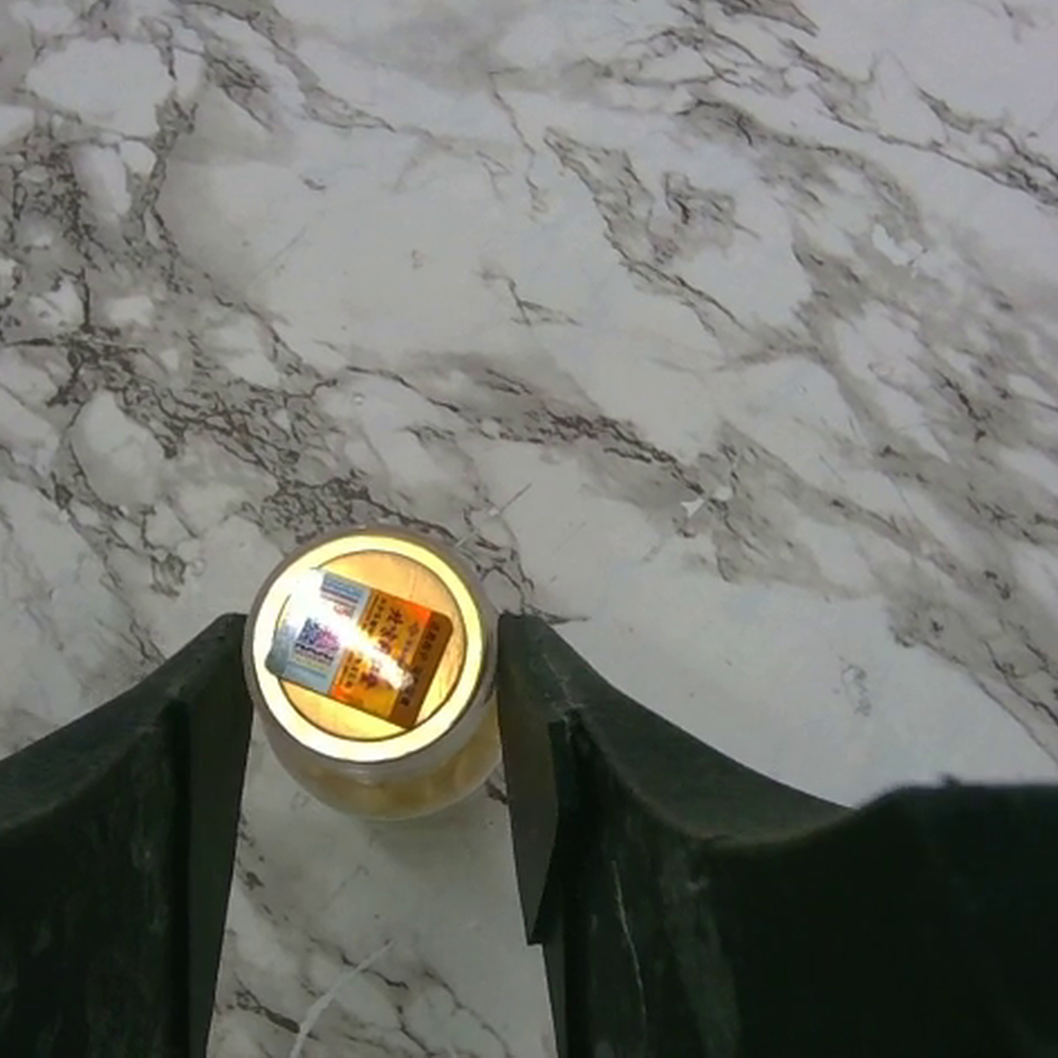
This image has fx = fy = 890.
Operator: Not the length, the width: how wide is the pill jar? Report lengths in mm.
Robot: About 38mm.
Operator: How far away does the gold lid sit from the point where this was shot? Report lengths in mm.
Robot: About 141mm.
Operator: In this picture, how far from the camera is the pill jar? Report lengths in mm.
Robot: About 135mm.
